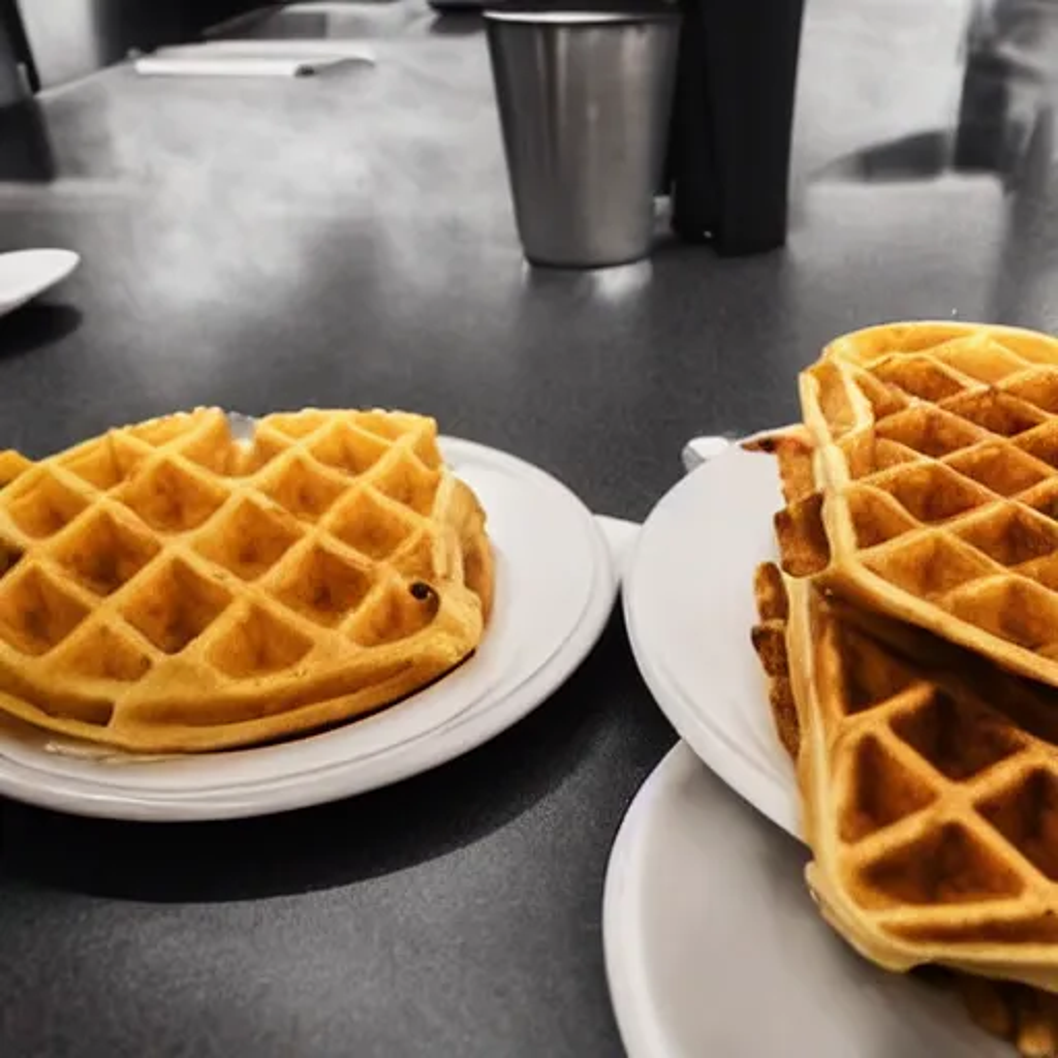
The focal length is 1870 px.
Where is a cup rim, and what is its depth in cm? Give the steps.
Location: (577, 15)
Edge pixels: (482, 13), (678, 17)
Size in the image = √((678 - 482)² + (17 - 13)²) = 196 px
Real size ≈ 9.3 cm
Depth = focal length × real size / size in the image = 1870 × 9.3 / 196 = 88.7 cm
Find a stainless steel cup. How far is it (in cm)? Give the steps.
Location: (583, 127)
Edge pixels: (579, 11), (587, 267)
Size in the image = √((587 - 579)² + (267 - 11)²) = 256 px
Real size ≈ 12.4 cm
Depth = focal length × real size / size in the image = 1870 × 12.4 / 256 = 90.6 cm
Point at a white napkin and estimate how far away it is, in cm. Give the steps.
Location: (253, 58)
Edge pixels: (135, 63), (372, 54)
Size in the image = √((372 - 135)² + (63 - 54)²) = 237 px
Real size ≈ 19.1 cm
Depth = focal length × real size / size in the image = 1870 × 19.1 / 237 = 150.7 cm
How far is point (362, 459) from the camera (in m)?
0.709
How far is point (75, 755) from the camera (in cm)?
59.9
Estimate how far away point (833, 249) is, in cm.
97.6
